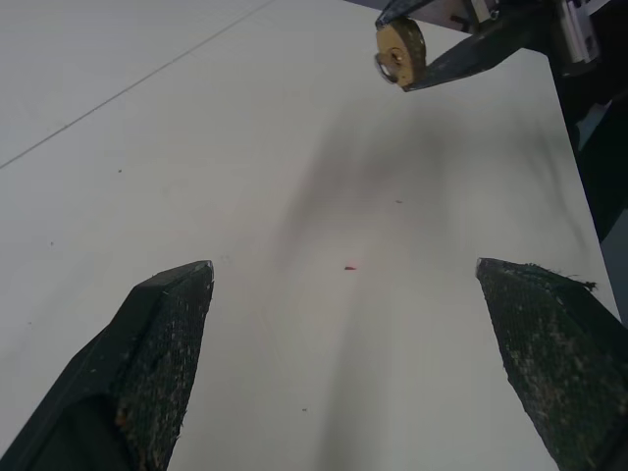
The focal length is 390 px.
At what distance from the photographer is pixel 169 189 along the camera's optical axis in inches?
9.49

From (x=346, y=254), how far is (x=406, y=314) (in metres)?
0.048

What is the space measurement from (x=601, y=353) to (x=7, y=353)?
0.203 metres

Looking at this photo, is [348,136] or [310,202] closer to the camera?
[310,202]

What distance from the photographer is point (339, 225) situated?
9.48 inches

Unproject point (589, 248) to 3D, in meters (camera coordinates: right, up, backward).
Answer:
(0.193, -0.008, -0.268)

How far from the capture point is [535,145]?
1.151 feet

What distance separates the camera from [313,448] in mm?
152

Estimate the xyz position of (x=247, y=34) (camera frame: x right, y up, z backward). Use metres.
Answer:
(-0.072, 0.223, -0.419)

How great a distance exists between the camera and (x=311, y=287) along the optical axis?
0.205 meters

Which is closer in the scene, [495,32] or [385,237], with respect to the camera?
[495,32]

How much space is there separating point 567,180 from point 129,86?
37.2 cm

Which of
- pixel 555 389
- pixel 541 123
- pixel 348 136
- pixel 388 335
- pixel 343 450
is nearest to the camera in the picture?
pixel 555 389

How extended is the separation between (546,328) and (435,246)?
0.557 feet

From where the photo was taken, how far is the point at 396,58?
162mm

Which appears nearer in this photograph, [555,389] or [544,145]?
[555,389]

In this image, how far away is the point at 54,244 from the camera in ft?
0.661

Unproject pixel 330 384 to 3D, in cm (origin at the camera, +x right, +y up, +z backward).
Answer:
(0.7, -6.5, -17.2)

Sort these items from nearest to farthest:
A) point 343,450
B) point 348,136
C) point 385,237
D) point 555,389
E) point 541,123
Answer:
point 555,389, point 343,450, point 385,237, point 348,136, point 541,123

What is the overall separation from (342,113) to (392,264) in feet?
0.546

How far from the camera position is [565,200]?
11.86 inches

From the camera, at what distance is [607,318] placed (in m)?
0.066
